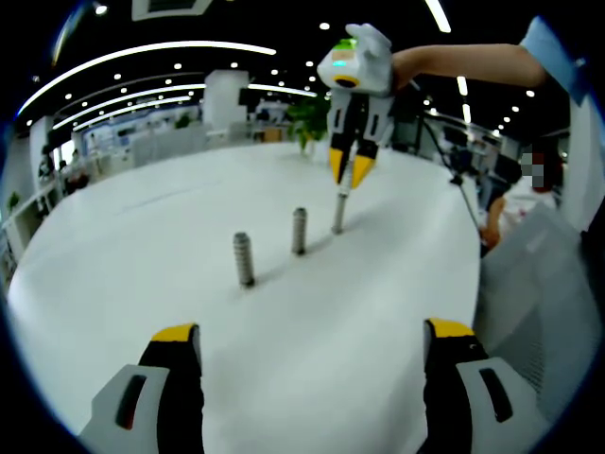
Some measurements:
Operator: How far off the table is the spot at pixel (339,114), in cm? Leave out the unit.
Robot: 16.4
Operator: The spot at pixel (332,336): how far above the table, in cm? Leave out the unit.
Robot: 0.0
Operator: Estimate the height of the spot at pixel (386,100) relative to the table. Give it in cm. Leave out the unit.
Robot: 19.0
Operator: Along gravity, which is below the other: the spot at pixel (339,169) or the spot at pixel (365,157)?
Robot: spot at pixel (339,169)
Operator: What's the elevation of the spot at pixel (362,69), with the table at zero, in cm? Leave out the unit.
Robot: 21.2
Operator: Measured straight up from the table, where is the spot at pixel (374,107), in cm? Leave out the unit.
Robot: 17.9
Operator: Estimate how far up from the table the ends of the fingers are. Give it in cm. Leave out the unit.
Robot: 3.9
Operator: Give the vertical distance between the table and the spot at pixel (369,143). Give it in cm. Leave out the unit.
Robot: 13.3
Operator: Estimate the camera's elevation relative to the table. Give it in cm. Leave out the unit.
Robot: 14.9
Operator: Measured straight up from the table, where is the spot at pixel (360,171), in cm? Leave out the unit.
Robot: 9.6
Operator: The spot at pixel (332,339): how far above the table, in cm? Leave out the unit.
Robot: 0.0
